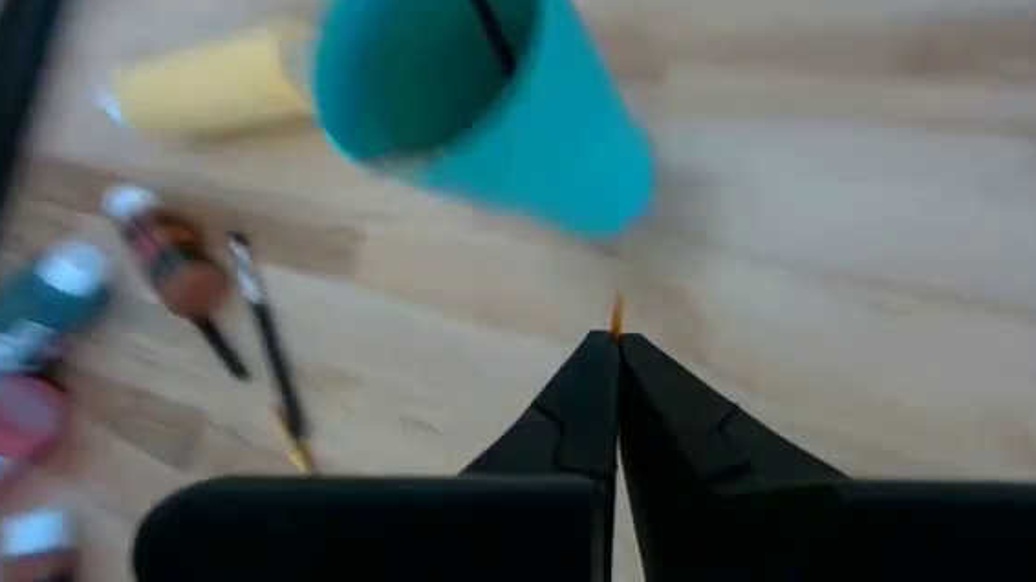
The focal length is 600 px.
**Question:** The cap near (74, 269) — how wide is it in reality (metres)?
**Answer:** Approx. 0.037 metres.

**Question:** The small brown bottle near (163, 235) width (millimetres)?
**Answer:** Approx. 41 millimetres.

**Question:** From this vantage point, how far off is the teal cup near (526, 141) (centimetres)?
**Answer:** Approx. 15.3 centimetres.

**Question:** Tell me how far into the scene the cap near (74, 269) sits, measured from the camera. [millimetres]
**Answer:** Approx. 374 millimetres.

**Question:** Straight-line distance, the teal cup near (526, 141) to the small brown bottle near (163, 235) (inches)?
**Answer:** Approx. 11.7 inches.

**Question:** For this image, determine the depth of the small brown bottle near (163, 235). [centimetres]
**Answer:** Approx. 34.7 centimetres.

